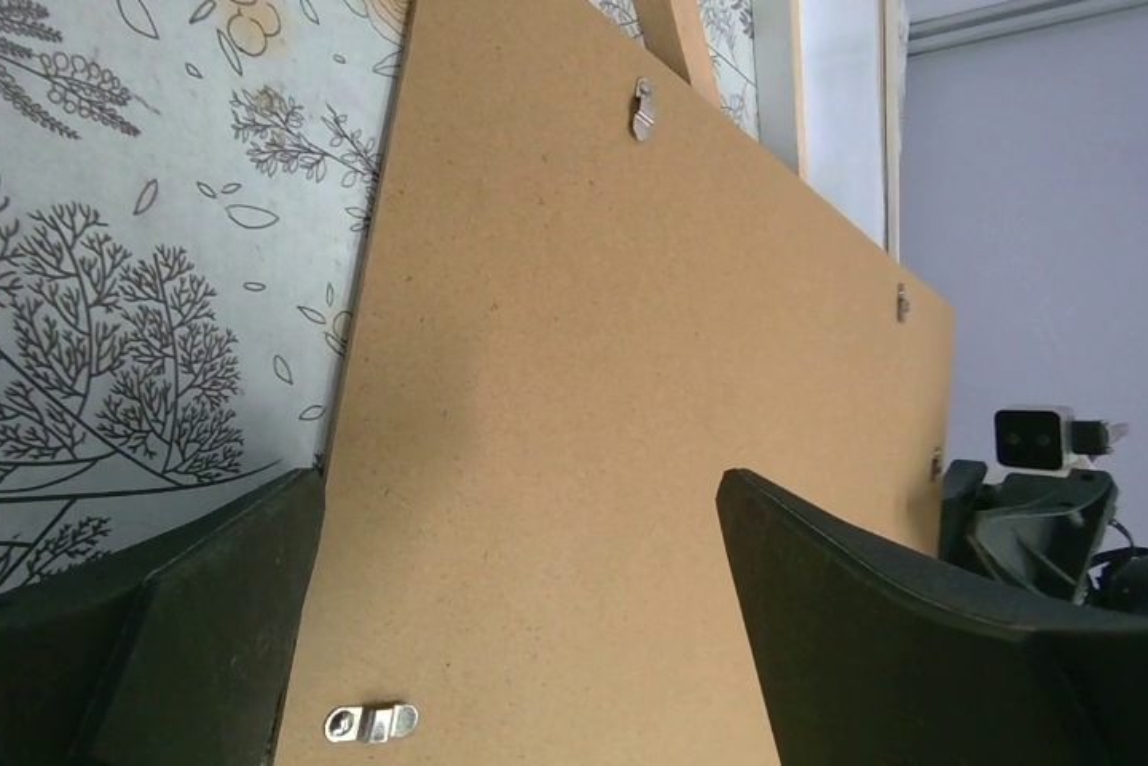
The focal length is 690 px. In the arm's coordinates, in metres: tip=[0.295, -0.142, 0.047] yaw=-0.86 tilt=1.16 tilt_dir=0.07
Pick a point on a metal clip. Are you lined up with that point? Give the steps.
Metal clip: at (357, 725)
Spot straight below the gripper: (412, 462)
Error right in the image ≈ -0.018 m
Error up in the image ≈ -0.059 m
Image right, in the arm's axes = (cos(yaw), sin(yaw)) = (cos(-0.86), sin(-0.86)) = (0.652, -0.758)
Image up, in the arm's axes = (-sin(yaw), cos(yaw)) = (0.758, 0.652)
Move = error right × image right + error up × image up = -0.018 × (0.652, -0.758) + (-0.059) × (0.758, 0.652) = (-0.056, -0.025) m
Goal = tip + move = (0.295, -0.142) + (-0.056, -0.025) = (0.239, -0.167) m
Length of the move = √((-0.056)² + (-0.025)²) = 0.061 m
Lined up (within 0.02 m)? 0.061 ≥ 0.02, so no
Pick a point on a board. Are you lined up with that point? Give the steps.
Board: at (630, 331)
Spot straight below the gripper: (412, 462)
Error right in the image ≈ 0.090 m
Error up in the image ≈ 0.034 m
Image right, in the arm's axes = (cos(yaw), sin(yaw)) = (cos(-0.86), sin(-0.86)) = (0.652, -0.758)
Image up, in the arm's axes = (-sin(yaw), cos(yaw)) = (0.758, 0.652)
Move = error right × image right + error up × image up = 0.090 × (0.652, -0.758) + 0.034 × (0.758, 0.652) = (0.084, -0.046) m
Goal = tip + move = (0.295, -0.142) + (0.084, -0.046) = (0.379, -0.188) m
Length of the move = √(0.084² + (-0.046)²) = 0.096 m
Lined up (within 0.02 m)? 0.096 ≥ 0.02, so no
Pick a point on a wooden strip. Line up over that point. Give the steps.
Wooden strip: at (672, 40)
Spot straight below the gripper: (412, 462)
Error right in the image ≈ 0.132 m
Error up in the image ≈ 0.149 m
Image right, in the arm's axes = (cos(yaw), sin(yaw)) = (cos(-0.86), sin(-0.86)) = (0.652, -0.758)
Image up, in the arm's axes = (-sin(yaw), cos(yaw)) = (0.758, 0.652)
Move = error right × image right + error up × image up = 0.132 × (0.652, -0.758) + 0.149 × (0.758, 0.652) = (0.199, -0.003) m
Goal = tip + move = (0.295, -0.142) + (0.199, -0.003) = (0.494, -0.145) m
Length of the move = √(0.199² + (-0.003)²) = 0.199 m
Lined up already (within 0.02 m)? 0.199 ≥ 0.02, so no
